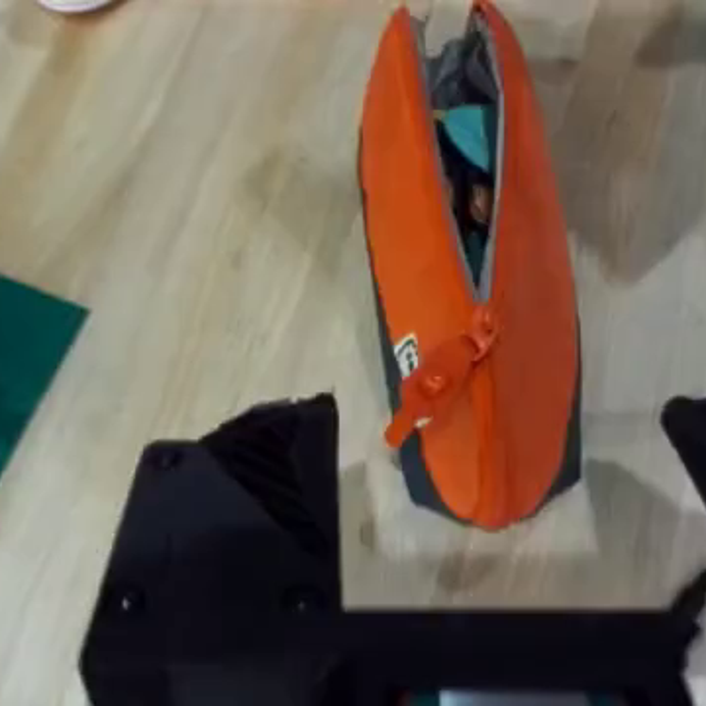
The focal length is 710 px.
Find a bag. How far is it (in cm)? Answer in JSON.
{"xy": [475, 297], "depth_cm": 25.3}
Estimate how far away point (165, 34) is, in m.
0.439
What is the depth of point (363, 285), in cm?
36.6
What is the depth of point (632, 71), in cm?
38.0
